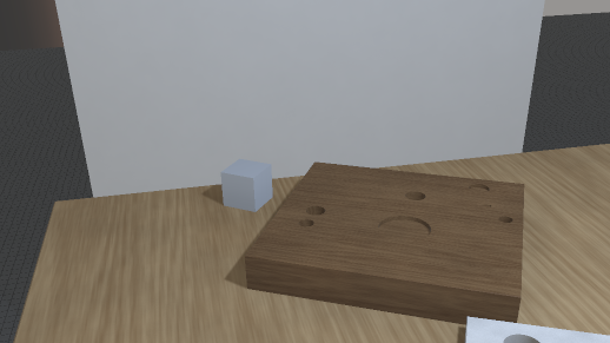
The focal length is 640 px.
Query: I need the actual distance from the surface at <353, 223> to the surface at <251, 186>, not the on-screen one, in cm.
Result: 13.0
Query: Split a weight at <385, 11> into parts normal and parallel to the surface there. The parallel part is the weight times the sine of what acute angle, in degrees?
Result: 90
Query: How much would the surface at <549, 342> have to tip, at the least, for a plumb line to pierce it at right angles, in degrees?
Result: 1
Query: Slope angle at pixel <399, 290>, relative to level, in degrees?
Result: 90
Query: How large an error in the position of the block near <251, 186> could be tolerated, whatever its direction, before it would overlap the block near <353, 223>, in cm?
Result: 3.8
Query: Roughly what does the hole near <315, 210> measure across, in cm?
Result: 1.8
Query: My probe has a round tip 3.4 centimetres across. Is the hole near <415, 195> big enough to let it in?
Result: No
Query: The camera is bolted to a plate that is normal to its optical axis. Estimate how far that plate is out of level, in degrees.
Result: 66
